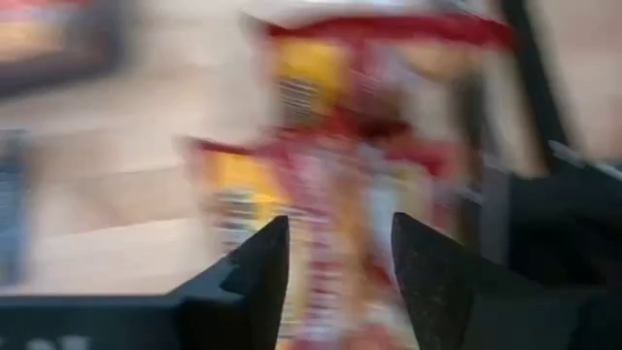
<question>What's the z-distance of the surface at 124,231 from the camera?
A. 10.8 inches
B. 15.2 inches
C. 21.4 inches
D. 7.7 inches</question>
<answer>A</answer>
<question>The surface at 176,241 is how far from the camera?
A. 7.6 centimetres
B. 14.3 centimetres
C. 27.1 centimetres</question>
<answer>C</answer>
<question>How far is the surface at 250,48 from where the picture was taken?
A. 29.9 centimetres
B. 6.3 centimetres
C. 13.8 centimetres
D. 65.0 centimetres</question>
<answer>A</answer>
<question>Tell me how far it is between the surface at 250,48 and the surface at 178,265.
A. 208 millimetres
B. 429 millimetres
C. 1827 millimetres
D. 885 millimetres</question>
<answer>A</answer>
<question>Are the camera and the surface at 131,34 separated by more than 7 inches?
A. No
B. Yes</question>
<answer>B</answer>
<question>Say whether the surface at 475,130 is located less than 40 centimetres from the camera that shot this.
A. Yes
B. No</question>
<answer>A</answer>
